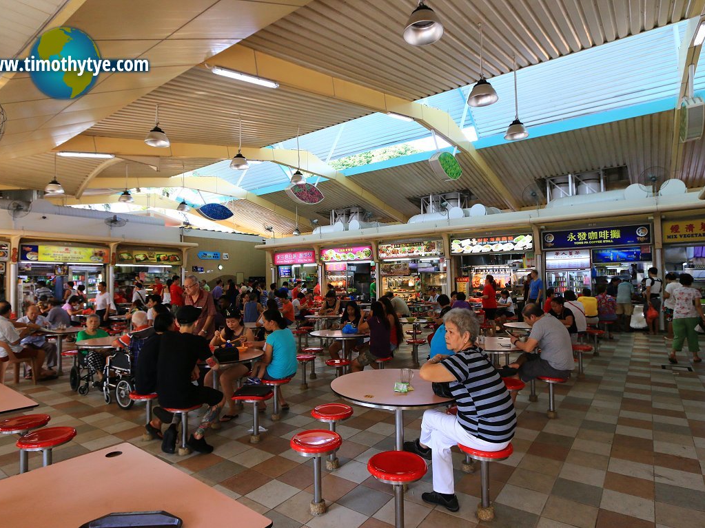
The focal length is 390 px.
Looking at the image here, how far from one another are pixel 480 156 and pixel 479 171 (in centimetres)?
48

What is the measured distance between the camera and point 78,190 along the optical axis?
40.1 ft

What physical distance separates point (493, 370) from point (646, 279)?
967cm

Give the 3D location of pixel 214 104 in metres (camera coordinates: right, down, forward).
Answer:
(-2.52, -2.91, 7.14)

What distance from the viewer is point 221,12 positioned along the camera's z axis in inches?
152

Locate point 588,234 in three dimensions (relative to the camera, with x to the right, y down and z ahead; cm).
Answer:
(616, -77, 1015)

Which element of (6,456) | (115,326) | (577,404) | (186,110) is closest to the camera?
(6,456)

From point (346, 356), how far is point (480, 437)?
4.04 metres

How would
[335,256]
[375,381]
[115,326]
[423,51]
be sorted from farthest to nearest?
[335,256] → [115,326] → [423,51] → [375,381]

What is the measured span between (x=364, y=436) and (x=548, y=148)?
1001 centimetres

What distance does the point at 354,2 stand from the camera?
4649mm

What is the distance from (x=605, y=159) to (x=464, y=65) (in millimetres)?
7207

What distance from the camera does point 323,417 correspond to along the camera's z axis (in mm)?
3031

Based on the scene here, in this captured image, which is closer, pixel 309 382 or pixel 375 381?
pixel 375 381

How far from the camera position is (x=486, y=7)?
15.7ft

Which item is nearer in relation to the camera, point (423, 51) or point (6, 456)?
point (6, 456)

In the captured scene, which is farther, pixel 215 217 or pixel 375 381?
pixel 215 217

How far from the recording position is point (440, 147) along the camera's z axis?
12.5m

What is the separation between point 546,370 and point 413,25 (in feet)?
12.5

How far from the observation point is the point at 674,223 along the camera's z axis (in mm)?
9344

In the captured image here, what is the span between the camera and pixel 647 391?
518 centimetres

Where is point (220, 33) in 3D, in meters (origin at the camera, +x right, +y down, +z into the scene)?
(-1.46, -2.56, 4.32)

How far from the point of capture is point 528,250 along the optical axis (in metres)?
11.0
